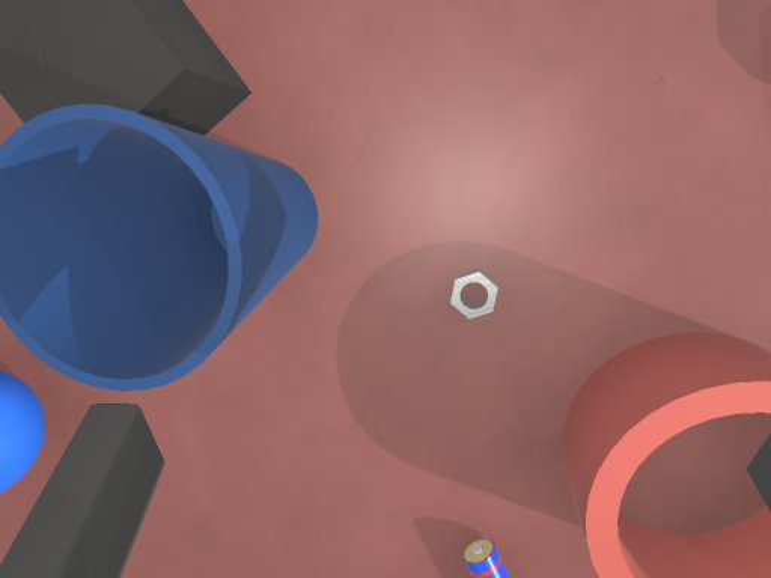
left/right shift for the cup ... left by 0.094 m
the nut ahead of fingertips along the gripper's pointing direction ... 0.097 m
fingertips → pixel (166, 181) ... 0.133 m
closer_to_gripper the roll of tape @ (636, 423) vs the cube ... the roll of tape
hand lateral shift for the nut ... right by 0.022 m
